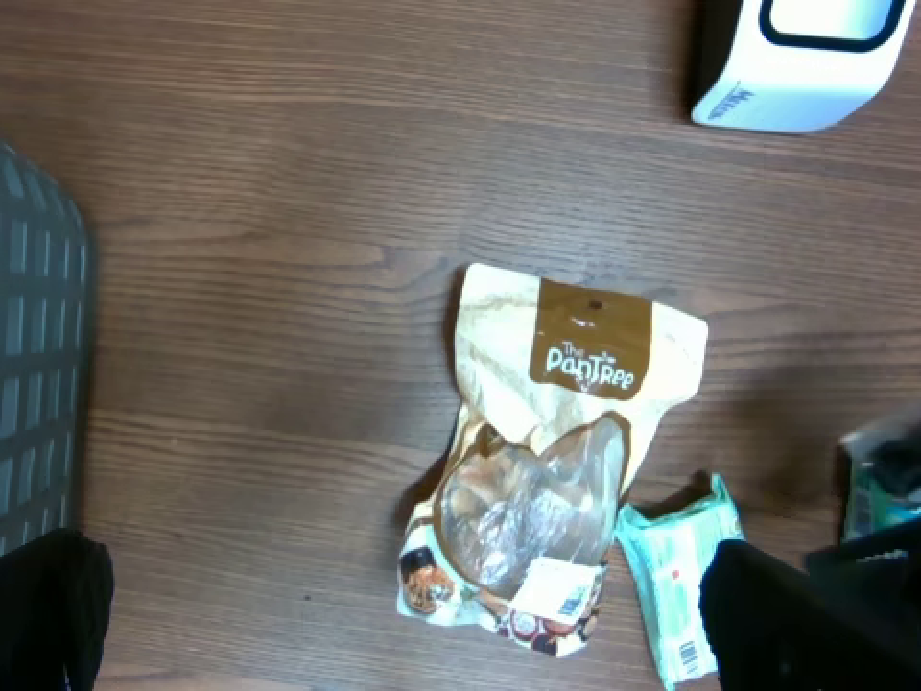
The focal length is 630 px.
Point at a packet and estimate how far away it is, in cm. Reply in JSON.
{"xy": [576, 356], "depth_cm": 34.8}
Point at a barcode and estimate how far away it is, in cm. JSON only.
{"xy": [687, 649], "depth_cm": 38.1}
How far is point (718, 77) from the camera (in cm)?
34.5
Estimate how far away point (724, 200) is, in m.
0.394
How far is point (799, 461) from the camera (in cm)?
39.8
